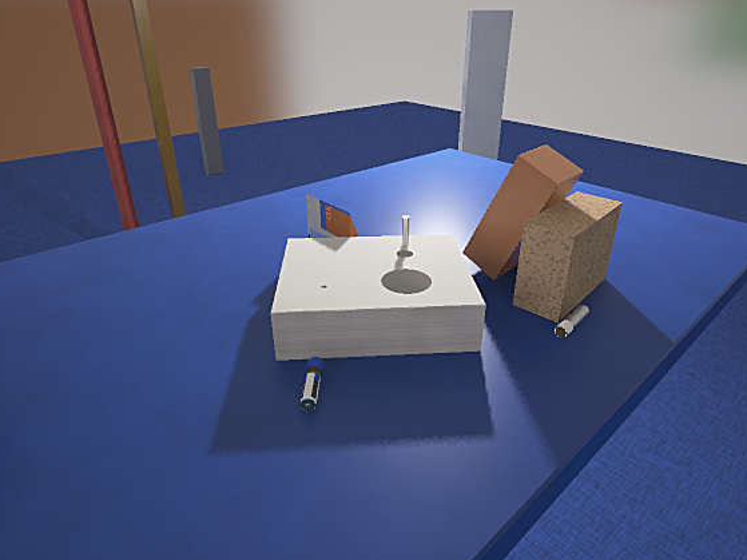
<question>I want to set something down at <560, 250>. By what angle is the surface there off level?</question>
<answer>90 degrees.</answer>
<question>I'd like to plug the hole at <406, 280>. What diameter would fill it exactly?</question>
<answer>0.04m.</answer>
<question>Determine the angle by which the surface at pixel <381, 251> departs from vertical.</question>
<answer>90 degrees.</answer>
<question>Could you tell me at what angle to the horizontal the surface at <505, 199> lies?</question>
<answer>90 degrees.</answer>
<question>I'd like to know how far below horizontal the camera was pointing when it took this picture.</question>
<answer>29 degrees.</answer>
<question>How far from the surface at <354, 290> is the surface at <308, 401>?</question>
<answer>0.09m.</answer>
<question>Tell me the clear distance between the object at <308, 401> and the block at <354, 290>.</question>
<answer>0.01m.</answer>
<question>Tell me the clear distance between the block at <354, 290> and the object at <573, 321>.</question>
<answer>0.06m.</answer>
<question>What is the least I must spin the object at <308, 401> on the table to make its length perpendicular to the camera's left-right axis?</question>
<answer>1 degree.</answer>
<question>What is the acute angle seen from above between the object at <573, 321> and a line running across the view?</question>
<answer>46 degrees.</answer>
